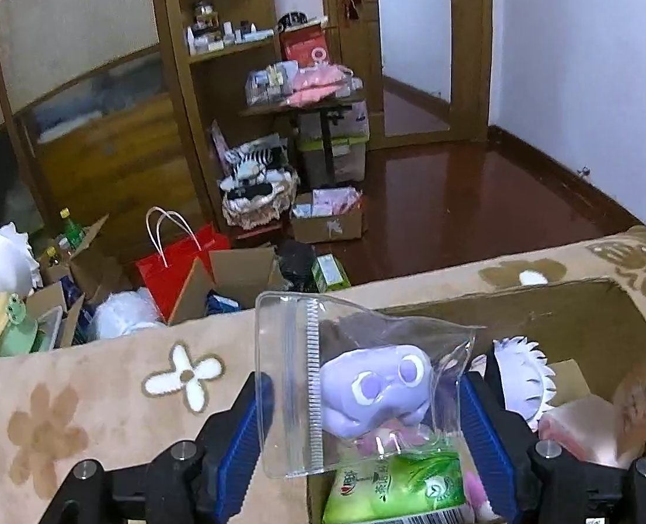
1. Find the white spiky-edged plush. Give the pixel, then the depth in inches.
(x=528, y=378), 9 inches
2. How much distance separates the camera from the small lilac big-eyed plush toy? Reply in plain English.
Close to 4 inches.
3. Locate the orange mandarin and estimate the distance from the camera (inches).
I don't see the orange mandarin anywhere in the frame.
